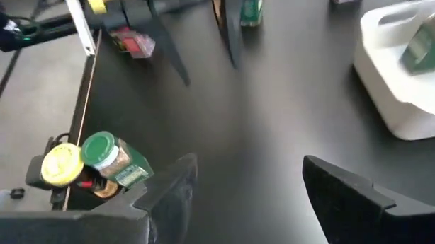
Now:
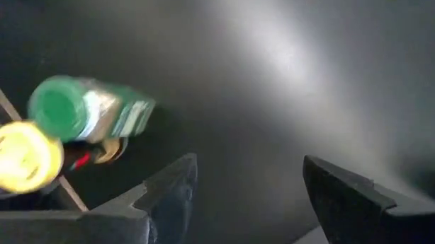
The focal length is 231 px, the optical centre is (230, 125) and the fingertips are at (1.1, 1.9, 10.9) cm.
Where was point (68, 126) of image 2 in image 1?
[94, 157]
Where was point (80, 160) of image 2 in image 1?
[85, 183]
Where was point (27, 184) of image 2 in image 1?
[52, 178]
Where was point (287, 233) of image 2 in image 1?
out of view
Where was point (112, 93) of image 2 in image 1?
[129, 153]
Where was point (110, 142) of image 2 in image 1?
[111, 183]
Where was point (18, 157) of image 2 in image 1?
[57, 163]
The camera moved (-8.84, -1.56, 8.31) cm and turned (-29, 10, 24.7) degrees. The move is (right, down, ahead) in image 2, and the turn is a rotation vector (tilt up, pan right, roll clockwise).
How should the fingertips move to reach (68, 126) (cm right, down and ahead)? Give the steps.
Same point in image 1: (94, 157)
Lens distortion: small
With the camera's turn undone = (94, 157) rotated by (29, -10, -24.7) degrees = (39, 109)
Parallax in x = 39 − 68 = -29 px
Pixels from centre = 39 − 230 = -191 px
Depth = (focal length × move right − pixels from centre × move ahead) ÷ parallax = (231 × (-8.84) − (-191) × 8.31) ÷ (-29) = (-2042.04 − (-1587.21)) ÷ (-29) = -454.83 ÷ (-29) = 15.7 cm
Right of the camera = (x − centre x) × depth ÷ focal length = (68 − 230) × 15.7 ÷ 231 = -11.0 cm
Down from the camera = (y − centre y) × depth ÷ focal length = (126 − 125) × 15.7 ÷ 231 = 0.1 cm
Offset = (right, down, depth) − fingertips = (-11.0, 0.1, 15.7) − (1.1, 1.9, 10.9) = (-12.1, -1.8, 4.8) cm
Would closing now pinch that exact spot? no
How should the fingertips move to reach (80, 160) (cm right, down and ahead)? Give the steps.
Same point in image 1: (85, 183)
Lens distortion: small
With the camera's turn undone = (85, 183) rotated by (29, -10, -24.7) degrees = (51, 135)
Parallax in x = 51 − 80 = -29 px
Pixels from centre = 51 − 230 = -179 px
Depth = (focal length × move right − pixels from centre × move ahead) ÷ parallax = (231 × (-8.84) − (-179) × 8.31) ÷ (-29) = (-2042.04 − (-1487.49)) ÷ (-29) = -554.55 ÷ (-29) = 19.1 cm
Right of the camera ≈ -12.6 cm
Down from the camera ≈ 3.0 cm
Offset = (right, down, depth) − fingertips = (-12.6, 3.0, 19.1) − (1.1, 1.9, 10.9) = (-13.7, 1.1, 8.2) cm
Would closing now pinch that exact spot? no
